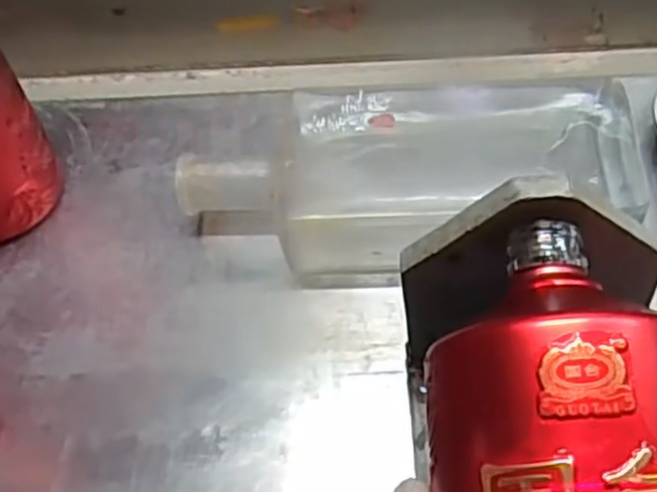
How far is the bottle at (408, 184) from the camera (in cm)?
38.0
